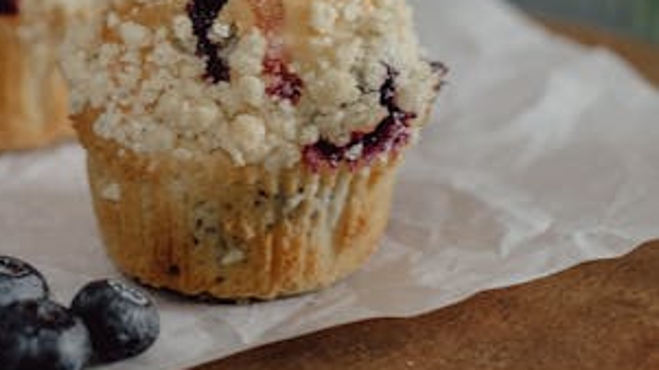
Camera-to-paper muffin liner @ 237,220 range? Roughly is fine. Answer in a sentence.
The camera is 24 inches from the paper muffin liner @ 237,220.
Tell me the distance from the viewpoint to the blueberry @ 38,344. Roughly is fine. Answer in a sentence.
I'd estimate 22 inches.
